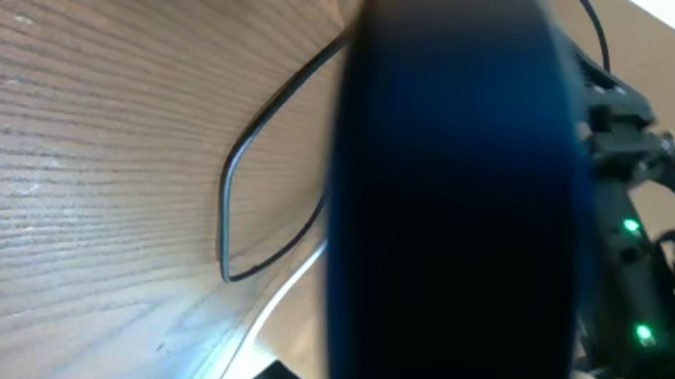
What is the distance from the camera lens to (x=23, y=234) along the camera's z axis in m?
0.19

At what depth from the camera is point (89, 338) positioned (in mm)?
285

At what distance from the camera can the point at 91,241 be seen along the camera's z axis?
0.23 meters

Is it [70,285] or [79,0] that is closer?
[79,0]

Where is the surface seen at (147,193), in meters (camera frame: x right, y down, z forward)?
(-0.075, 0.001, 0.239)

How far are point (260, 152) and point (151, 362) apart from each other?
17.9 cm

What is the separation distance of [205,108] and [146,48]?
0.05 meters

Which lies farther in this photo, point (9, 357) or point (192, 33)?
point (9, 357)

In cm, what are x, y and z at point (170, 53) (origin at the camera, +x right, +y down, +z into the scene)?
(-5.3, -4.4, 18.8)

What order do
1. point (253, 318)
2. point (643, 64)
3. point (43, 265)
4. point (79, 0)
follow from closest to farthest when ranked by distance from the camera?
point (79, 0) → point (43, 265) → point (253, 318) → point (643, 64)

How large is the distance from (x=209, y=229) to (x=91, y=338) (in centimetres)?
7.6

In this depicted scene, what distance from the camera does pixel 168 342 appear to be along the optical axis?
1.305 feet

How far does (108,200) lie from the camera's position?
0.22m

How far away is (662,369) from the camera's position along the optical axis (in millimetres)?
274

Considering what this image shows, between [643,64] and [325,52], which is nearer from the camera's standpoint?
[325,52]

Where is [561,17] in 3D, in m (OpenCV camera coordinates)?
(0.361, -0.279, 0.847)

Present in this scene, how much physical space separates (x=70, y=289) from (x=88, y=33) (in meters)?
0.12

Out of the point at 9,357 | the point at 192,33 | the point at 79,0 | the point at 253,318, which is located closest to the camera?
the point at 79,0

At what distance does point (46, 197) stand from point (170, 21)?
0.220 feet

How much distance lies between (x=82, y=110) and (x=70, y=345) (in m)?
0.15

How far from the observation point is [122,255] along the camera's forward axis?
256 mm

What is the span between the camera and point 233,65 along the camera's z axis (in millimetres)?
226

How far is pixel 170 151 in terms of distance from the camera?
0.756 feet
